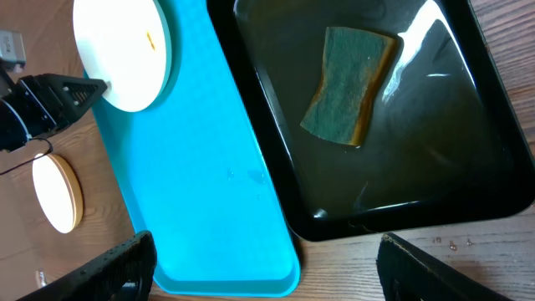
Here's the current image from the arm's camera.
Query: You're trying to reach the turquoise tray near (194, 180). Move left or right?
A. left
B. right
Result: A.
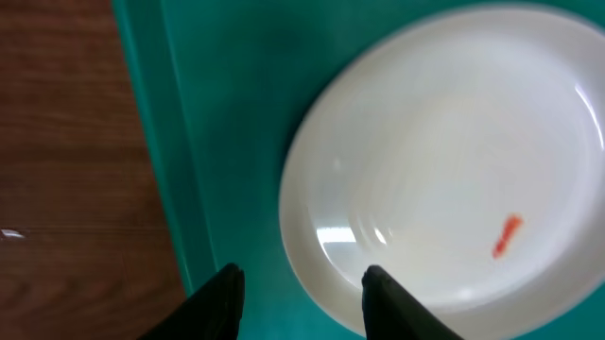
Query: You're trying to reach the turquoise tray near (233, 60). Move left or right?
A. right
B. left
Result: B.
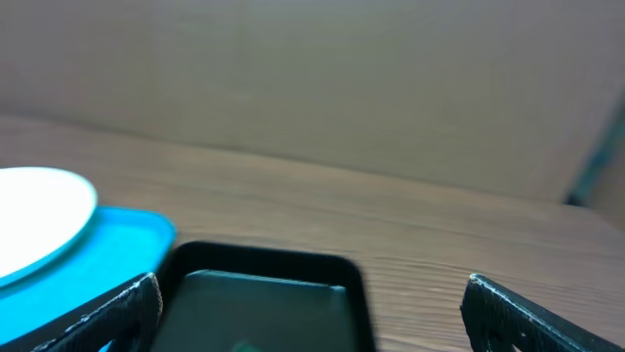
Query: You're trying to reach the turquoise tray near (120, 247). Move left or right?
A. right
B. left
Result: B.
